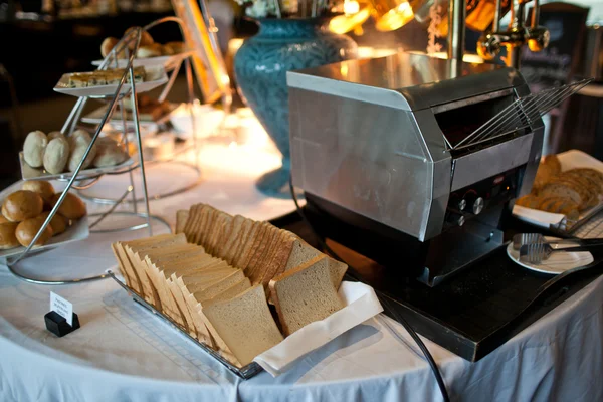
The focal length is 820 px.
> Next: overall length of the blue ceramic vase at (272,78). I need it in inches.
around 15.8in
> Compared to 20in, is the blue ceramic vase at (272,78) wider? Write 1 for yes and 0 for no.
0
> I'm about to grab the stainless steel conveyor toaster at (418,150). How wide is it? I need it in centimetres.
around 37.4cm
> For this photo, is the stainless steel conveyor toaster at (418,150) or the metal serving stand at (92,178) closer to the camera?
the stainless steel conveyor toaster
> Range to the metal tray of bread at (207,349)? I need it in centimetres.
around 128.5cm
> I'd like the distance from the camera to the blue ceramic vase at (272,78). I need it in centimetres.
around 191.4cm
